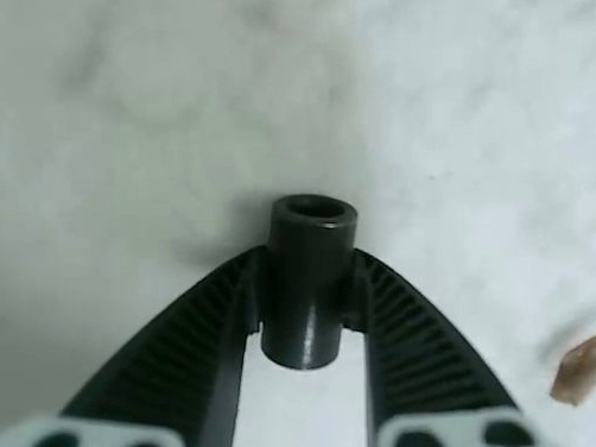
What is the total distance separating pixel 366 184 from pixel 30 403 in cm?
11.1

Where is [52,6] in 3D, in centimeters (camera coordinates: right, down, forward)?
(-5.2, -4.6, 11.6)

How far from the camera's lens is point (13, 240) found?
0.447 feet

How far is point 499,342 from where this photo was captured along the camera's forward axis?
0.154m

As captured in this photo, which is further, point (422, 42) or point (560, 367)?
point (560, 367)

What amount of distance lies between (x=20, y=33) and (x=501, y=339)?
0.144 m

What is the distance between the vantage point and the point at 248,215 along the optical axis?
0.137 m

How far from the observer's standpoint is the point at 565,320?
0.151m

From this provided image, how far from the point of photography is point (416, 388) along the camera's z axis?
90 mm

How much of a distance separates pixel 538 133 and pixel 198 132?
0.084 metres

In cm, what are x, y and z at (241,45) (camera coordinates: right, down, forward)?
(-1.3, -4.0, 12.0)

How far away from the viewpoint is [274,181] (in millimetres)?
134

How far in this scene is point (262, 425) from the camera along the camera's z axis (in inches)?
6.28

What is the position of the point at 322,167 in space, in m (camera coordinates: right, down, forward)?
(0.006, -0.014, 0.133)

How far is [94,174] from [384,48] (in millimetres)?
75

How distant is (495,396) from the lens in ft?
0.288

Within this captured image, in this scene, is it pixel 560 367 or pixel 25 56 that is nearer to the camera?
pixel 25 56

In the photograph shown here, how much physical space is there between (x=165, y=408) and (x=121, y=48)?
0.078 m

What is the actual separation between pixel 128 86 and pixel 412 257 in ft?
0.272

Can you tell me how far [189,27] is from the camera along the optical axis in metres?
0.118
